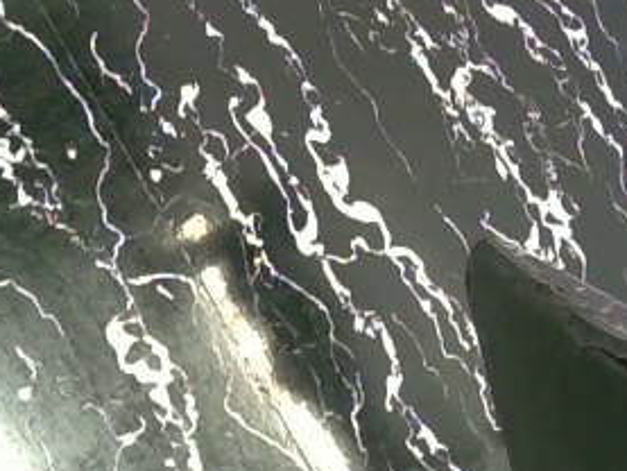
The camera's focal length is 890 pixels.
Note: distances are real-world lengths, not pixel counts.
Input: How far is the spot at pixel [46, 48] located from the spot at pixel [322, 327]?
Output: 224 millimeters.
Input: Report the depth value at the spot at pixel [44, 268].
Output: 441 millimeters.
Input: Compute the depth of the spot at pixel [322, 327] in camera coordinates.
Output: 524 millimeters.
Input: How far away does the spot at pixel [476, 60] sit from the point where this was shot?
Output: 644 millimeters.
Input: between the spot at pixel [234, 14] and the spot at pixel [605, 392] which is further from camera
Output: The spot at pixel [234, 14].
